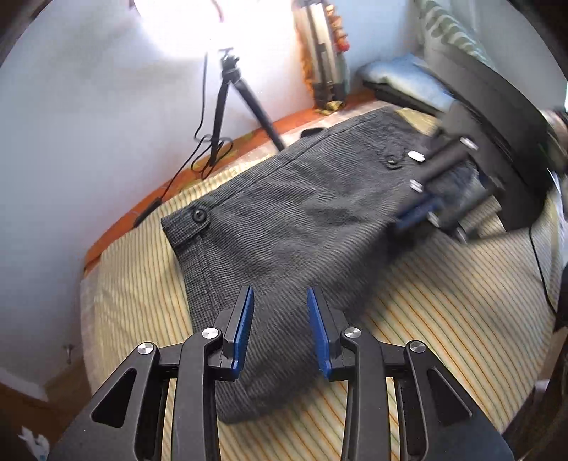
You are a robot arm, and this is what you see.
distance camera the striped bed cover near (443, 301)
A) 7.1cm
B) 15.4cm
=> B
What is the depth value of the tripod near (230, 72)?
A) 14.2cm
B) 26.5cm
=> B
Can you tell how far the surface at (404, 124) is from the camera?
A) 9.1cm
B) 28.1cm
C) 13.2cm
D) 19.2cm
=> B
Could you check which is nearer to the camera, the surface at (347, 276) or the surface at (273, 136)?
A) the surface at (347, 276)
B) the surface at (273, 136)
=> A
Depth of the surface at (102, 305) from the viewer?
A) 99.9cm
B) 62.4cm
C) 38.9cm
D) 24.3cm
=> D
Judging from the image, how far is the striped bed cover near (443, 301) from the surface at (102, 305)?
A) 27.0cm
B) 44.3cm
C) 72.8cm
=> B
closest to cam between the surface at (360, 128) and the surface at (214, 255)?
A) the surface at (214, 255)
B) the surface at (360, 128)
=> A
